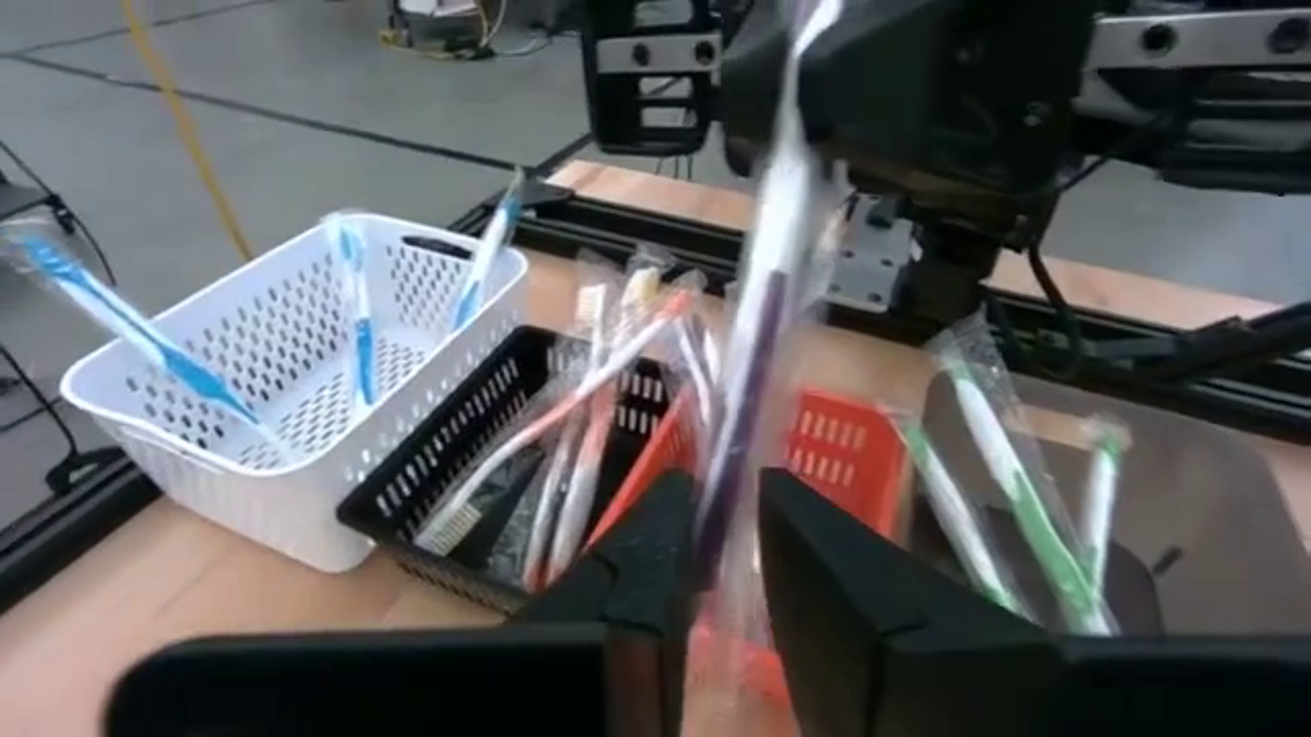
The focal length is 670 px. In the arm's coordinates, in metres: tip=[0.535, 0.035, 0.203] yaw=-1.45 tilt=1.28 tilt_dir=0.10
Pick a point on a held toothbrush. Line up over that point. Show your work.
Held toothbrush: pixel (763, 308)
Spot straight below the gripper: (722, 490)
Error right in the picture ≈ 0.004 m
Error up in the picture ≈ 0.012 m
Picture right, in the arm's axes = (cos(yaw), sin(yaw)) = (cos(-1.45), sin(-1.45)) = (0.121, -0.993)
Picture up, in the arm's axes = (-sin(yaw), cos(yaw)) = (0.993, 0.121)
Move = error right × picture right + error up × picture up = 0.004 × (0.121, -0.993) + 0.012 × (0.993, 0.121) = (0.012, -0.003) m
New position = tip + move = (0.535, 0.035) + (0.012, -0.003) = (0.547, 0.032) m
Distance to move = √(0.012² + (-0.003)²) = 0.012 m
Lined up to begin with (within 0.02 m)? 0.012 < 0.02, so yes
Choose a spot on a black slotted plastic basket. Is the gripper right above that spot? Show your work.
Black slotted plastic basket: pixel (492, 482)
Spot straight below the gripper: (722, 490)
Error right in the picture ≈ -0.085 m
Error up in the picture ≈ 0.151 m
Picture right, in the arm's axes = (cos(yaw), sin(yaw)) = (cos(-1.45), sin(-1.45)) = (0.121, -0.993)
Picture up, in the arm's axes = (-sin(yaw), cos(yaw)) = (0.993, 0.121)
Move = error right × picture right + error up × picture up = -0.085 × (0.121, -0.993) + 0.151 × (0.993, 0.121) = (0.140, 0.103) m
New position = tip + move = (0.535, 0.035) + (0.140, 0.103) = (0.675, 0.138) m
Distance to move = √(0.140² + 0.103²) = 0.174 m
Lined up (within 0.02 m)? 0.174 ≥ 0.02, so no
